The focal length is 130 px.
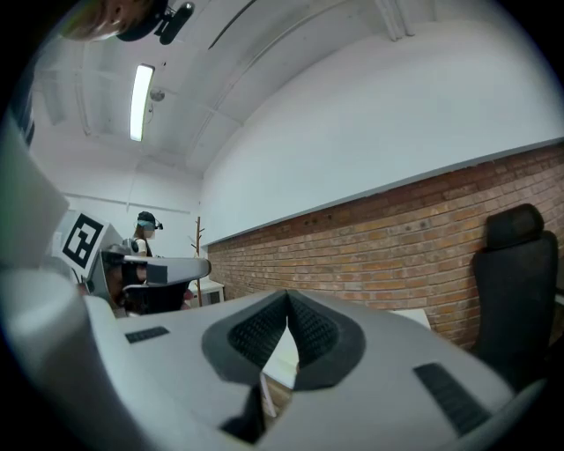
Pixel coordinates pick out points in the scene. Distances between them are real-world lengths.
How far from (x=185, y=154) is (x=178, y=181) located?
636mm

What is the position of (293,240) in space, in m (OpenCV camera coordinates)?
(0.057, 0.142, 1.072)

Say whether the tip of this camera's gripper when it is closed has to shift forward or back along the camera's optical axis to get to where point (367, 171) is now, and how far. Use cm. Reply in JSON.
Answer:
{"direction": "forward", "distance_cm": 50.8}

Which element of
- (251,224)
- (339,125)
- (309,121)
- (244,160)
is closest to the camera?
(339,125)

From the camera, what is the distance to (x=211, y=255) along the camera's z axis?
2.31 metres

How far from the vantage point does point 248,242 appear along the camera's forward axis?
4.909ft

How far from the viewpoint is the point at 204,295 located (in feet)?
7.05

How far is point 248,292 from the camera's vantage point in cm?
140.0

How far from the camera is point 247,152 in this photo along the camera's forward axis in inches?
59.23

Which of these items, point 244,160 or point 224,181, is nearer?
point 244,160

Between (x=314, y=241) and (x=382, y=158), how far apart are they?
67.7cm

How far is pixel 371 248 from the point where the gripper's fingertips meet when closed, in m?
0.77

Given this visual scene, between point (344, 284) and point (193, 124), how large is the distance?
9.874 ft

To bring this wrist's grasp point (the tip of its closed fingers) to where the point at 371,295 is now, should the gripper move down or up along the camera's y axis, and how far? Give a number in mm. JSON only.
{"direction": "down", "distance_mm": 368}

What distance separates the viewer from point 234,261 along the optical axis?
1.66m

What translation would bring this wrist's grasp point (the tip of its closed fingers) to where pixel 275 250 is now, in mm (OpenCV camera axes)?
(-91, 195, 1086)

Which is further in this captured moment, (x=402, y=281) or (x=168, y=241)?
(x=168, y=241)

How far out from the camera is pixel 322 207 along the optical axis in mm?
828

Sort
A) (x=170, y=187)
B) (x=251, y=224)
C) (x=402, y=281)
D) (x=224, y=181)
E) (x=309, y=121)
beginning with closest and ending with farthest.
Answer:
(x=402, y=281), (x=309, y=121), (x=251, y=224), (x=224, y=181), (x=170, y=187)

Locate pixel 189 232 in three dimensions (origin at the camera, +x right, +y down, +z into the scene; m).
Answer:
(-2.004, 0.196, 2.400)

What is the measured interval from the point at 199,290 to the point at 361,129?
2.21 m

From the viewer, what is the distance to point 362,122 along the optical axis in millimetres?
636

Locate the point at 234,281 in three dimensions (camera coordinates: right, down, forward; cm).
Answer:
(-68.5, 77.5, 162.3)

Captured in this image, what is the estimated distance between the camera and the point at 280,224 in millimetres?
1184

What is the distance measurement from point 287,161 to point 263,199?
38.5cm

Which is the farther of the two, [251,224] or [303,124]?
[251,224]

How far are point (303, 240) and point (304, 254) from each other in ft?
0.35
